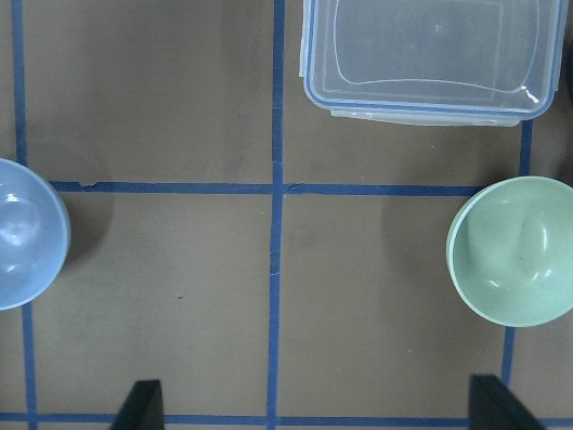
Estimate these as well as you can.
Prompt: Give the depth of the spot at (235,425) relative to the camera. Answer in a sentence.
Response: The distance between the camera and the spot at (235,425) comes out to 52.0 cm.

Prompt: Give the depth of the spot at (238,379) relative to the camera. Answer in a sentence.
Response: The distance between the camera and the spot at (238,379) comes out to 51.3 cm.

Prompt: Give the depth of the spot at (402,26) relative to the camera. Answer in a sentence.
Response: The distance between the camera and the spot at (402,26) comes out to 39.9 cm.

